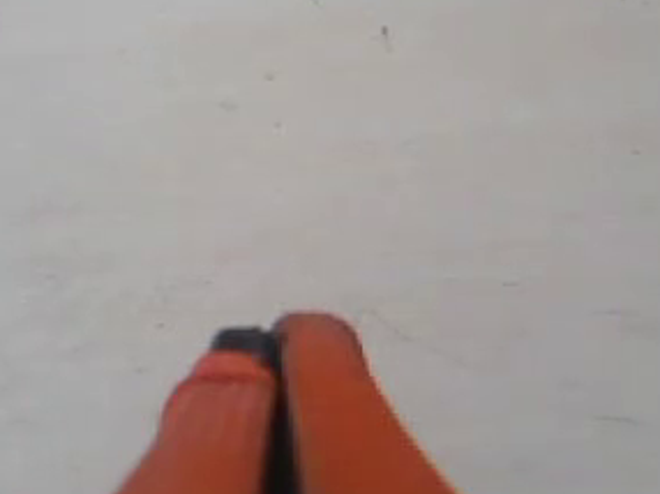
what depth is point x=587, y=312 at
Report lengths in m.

0.371

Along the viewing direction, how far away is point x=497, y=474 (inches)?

13.1

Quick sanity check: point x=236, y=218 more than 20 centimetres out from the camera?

yes

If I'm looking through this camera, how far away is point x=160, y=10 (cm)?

58.8

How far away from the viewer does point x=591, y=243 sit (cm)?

39.3

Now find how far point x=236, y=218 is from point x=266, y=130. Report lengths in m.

0.057

